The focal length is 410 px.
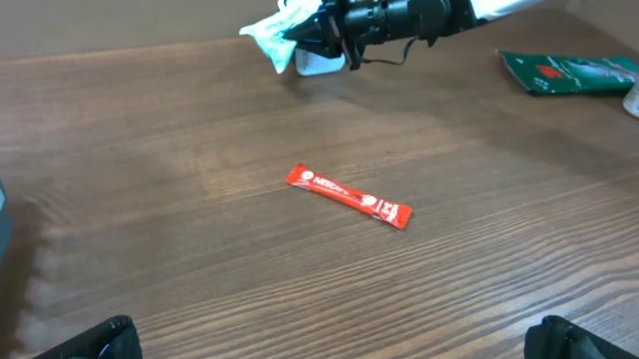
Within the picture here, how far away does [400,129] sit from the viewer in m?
0.605

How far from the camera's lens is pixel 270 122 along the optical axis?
0.593 meters

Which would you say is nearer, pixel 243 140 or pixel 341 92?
pixel 243 140

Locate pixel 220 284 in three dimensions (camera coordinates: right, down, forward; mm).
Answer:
(-97, 104, 409)

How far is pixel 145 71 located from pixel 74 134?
16.2 cm

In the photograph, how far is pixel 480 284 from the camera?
42.9 centimetres

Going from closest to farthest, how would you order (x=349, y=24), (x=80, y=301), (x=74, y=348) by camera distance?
(x=74, y=348)
(x=80, y=301)
(x=349, y=24)

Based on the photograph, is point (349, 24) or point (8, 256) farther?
point (349, 24)

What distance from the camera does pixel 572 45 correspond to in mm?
859

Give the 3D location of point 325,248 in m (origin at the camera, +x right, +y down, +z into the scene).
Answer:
(0.007, 0.075, 0.447)

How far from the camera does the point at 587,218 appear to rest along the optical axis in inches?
20.02

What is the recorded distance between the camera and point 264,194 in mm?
496

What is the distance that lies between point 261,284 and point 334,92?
354mm

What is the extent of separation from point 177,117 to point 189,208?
6.62 inches

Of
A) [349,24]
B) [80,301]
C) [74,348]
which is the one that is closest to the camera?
[74,348]

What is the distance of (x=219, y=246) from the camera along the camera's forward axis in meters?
0.440

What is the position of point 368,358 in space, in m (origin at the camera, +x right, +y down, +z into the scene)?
(0.045, 0.162, 0.367)

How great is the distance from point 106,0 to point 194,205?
1.277 feet

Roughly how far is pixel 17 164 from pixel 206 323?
0.317 meters

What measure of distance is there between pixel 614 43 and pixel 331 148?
75.8cm

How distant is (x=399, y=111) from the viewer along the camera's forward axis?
2.085ft

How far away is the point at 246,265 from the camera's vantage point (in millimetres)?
426

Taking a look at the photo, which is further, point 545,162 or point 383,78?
point 383,78
